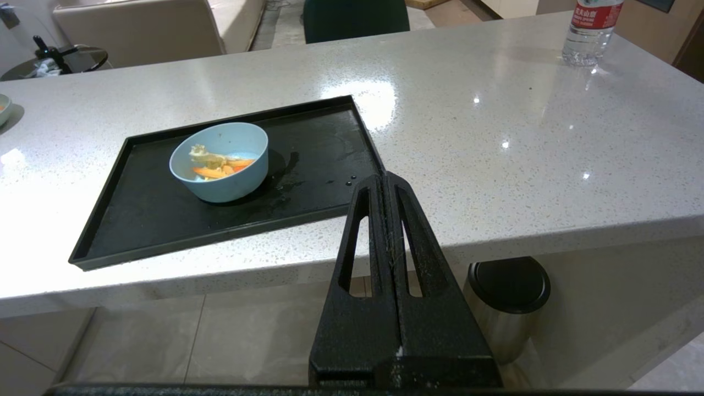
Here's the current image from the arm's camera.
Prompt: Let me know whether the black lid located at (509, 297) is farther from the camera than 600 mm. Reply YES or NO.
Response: YES

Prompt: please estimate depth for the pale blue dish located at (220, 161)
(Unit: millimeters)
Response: 457

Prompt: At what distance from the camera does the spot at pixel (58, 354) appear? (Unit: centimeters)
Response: 113.8

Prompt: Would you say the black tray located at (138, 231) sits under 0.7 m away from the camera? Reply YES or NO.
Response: YES

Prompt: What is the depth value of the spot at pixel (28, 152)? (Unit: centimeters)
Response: 52.8

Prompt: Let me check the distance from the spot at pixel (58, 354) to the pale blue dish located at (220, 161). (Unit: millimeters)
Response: 1167

